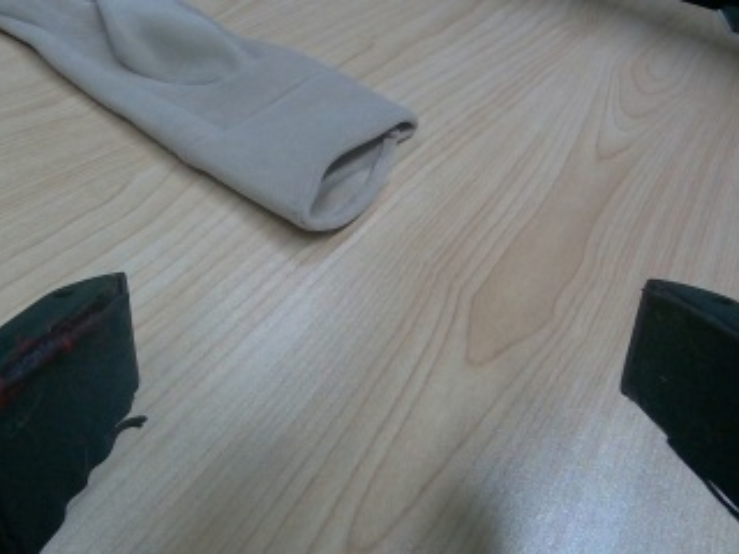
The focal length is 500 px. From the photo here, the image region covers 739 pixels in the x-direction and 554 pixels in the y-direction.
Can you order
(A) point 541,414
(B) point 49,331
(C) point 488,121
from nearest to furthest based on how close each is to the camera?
(B) point 49,331 → (A) point 541,414 → (C) point 488,121

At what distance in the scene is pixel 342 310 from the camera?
0.148 metres

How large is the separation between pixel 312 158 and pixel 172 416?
0.358 feet

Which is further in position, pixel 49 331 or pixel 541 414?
pixel 541 414

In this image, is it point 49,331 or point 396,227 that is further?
point 396,227

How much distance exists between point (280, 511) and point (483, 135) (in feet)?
0.571

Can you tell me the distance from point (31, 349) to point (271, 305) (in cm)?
8.6

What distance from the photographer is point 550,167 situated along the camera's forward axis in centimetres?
21.2

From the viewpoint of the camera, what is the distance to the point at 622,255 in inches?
7.09

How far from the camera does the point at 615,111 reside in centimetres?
25.0

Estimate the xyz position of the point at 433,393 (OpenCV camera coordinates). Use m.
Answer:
(0.016, 0.031, 0.133)

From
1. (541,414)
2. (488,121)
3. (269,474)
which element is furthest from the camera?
(488,121)

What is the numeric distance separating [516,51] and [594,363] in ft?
0.663

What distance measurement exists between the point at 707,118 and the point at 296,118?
0.202m

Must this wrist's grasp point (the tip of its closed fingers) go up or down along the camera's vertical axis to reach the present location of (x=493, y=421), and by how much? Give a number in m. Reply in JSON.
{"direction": "down", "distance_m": 0.029}

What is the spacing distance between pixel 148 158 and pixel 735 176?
0.794 feet

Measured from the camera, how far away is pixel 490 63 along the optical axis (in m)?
0.269

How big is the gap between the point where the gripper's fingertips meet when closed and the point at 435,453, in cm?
3.9

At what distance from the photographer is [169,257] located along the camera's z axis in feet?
0.499

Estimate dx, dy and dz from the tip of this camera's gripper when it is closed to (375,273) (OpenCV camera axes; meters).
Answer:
(0.000, -0.009, 0.045)

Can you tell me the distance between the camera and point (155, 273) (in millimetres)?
147

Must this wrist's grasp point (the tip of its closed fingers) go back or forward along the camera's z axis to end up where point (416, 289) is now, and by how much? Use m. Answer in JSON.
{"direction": "forward", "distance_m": 0.043}

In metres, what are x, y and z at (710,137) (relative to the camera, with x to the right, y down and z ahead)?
(0.158, -0.065, 0.244)

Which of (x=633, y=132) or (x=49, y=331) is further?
(x=633, y=132)

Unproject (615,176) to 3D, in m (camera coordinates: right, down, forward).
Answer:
(0.100, -0.041, 0.212)

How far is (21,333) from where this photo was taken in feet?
0.206

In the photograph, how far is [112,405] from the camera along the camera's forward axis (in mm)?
77
